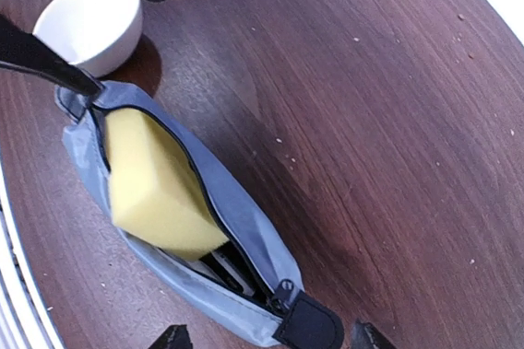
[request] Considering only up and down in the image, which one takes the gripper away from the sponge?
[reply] Down
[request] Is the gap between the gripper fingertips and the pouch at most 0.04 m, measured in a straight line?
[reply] No
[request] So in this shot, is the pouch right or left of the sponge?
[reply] Right
